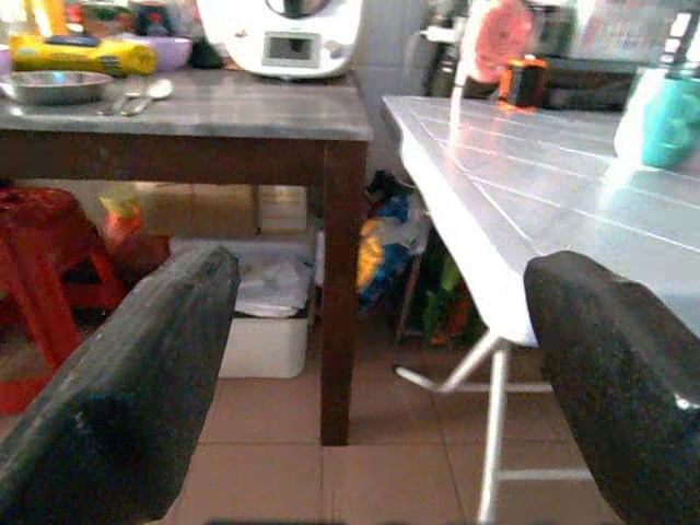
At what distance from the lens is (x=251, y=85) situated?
0.865 m

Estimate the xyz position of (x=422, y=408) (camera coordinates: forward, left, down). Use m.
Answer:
(1.064, -0.172, 0.359)

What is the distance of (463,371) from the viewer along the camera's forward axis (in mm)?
849

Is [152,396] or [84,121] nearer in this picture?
[152,396]

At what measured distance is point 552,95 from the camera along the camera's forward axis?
31.91 inches

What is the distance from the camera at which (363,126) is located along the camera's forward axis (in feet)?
2.013

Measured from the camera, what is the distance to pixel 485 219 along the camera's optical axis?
33.9cm

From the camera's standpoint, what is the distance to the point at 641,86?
47.4cm

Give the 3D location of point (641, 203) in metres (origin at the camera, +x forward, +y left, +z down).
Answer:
(0.390, -0.255, -0.048)

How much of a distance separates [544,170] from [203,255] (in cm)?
45.0

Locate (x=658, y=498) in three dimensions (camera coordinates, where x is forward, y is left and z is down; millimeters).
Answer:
(62, -42, 33)

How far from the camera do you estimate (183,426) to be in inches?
2.79

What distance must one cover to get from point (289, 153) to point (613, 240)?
0.445 meters

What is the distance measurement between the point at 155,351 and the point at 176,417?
0.012 meters

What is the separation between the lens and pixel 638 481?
65 millimetres

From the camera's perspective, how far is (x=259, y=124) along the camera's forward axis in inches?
23.60

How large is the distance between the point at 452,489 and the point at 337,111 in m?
0.755

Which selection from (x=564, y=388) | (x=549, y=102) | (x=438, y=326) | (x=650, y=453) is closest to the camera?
(x=650, y=453)

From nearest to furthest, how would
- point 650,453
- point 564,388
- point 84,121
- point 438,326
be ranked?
point 650,453 → point 564,388 → point 84,121 → point 438,326

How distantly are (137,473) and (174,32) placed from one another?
4.154 ft

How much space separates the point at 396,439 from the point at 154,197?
819 millimetres

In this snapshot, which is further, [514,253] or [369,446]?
[369,446]

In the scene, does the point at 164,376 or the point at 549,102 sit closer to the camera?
the point at 164,376
